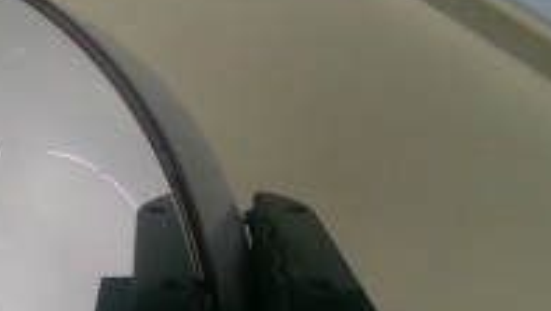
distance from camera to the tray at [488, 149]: 18.7 cm
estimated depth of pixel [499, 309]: 18.3 cm
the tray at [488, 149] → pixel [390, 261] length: 4.2 cm
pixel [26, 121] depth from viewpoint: 12.8 cm
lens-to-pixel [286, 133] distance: 20.0 cm
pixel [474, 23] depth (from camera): 18.7 cm
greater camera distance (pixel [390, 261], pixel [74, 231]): Pixel [390, 261]
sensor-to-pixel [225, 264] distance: 8.4 cm
